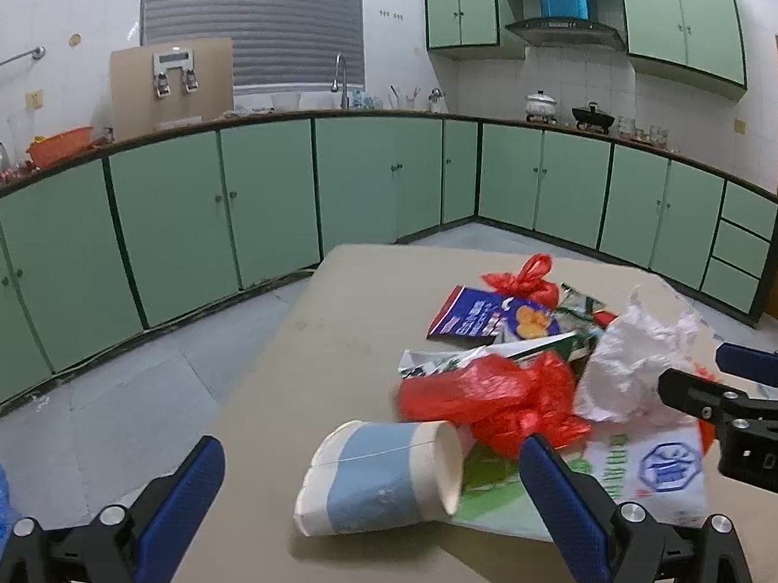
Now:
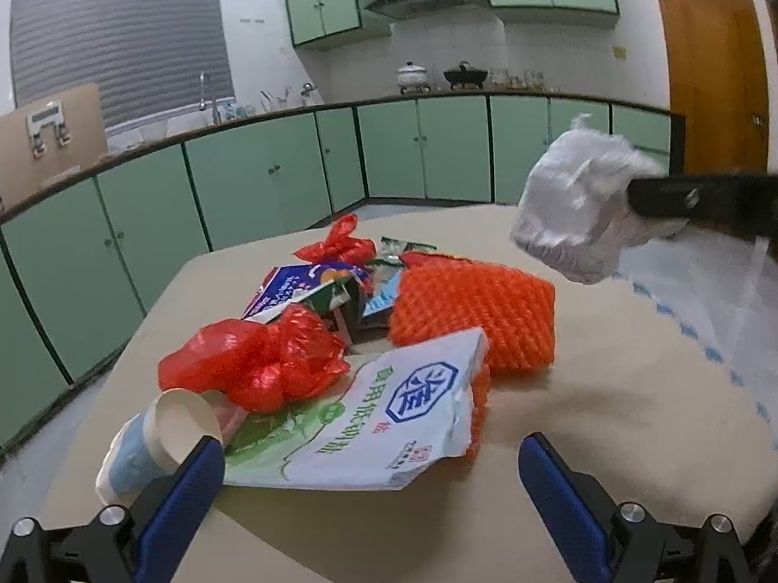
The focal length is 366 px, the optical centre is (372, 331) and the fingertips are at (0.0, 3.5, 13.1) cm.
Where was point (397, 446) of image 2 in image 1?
[667, 513]
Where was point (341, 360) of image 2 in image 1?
[581, 418]
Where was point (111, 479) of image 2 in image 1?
[331, 509]
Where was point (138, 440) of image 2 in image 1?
[398, 477]
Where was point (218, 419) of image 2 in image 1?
[461, 456]
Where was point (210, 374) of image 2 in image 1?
[475, 412]
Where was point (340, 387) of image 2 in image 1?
[578, 445]
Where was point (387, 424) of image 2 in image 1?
[647, 491]
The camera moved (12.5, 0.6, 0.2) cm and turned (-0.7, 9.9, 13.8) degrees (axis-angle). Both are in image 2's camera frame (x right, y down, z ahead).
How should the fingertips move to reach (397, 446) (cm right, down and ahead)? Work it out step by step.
In image 1: (667, 513)
Lens distortion: too large to triangulate
Depth ≈ 13.6 cm
Right of the camera = (x - centre x) * depth / focal length = (397 - 372) * 13.6 / 366 = 0.9 cm
Down from the camera = (y - centre y) * depth / focal length = (446 - 331) * 13.6 / 366 = 4.3 cm
From the fingertips = (right, down, depth) - fingertips = (0.9, 4.3, 13.6) - (0.0, 3.5, 13.1) = (0.9, 0.8, 0.5) cm
Would the fingertips close on that exact spot? maybe
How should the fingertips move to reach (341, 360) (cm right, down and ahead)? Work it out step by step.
In image 1: (581, 418)
Lens distortion: too large to triangulate
Depth ≈ 22.0 cm
Right of the camera = (x - centre x) * depth / focal length = (341 - 372) * 22.0 / 366 = -1.9 cm
Down from the camera = (y - centre y) * depth / focal length = (360 - 331) * 22.0 / 366 = 1.7 cm
From the fingertips = (right, down, depth) - fingertips = (-1.9, 1.7, 22.0) - (0.0, 3.5, 13.1) = (-1.9, -1.8, 8.9) cm
Would the fingertips close on that exact spot? no
